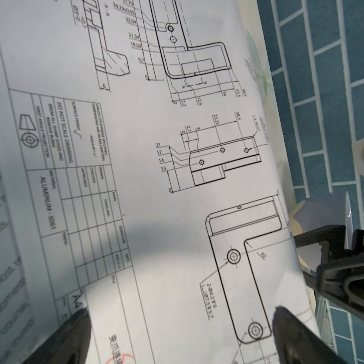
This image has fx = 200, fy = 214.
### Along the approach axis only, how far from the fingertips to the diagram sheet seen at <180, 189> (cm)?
6.3 centimeters

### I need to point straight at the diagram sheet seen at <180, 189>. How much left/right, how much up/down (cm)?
right: 0.2 centimeters, up: 3.1 centimeters

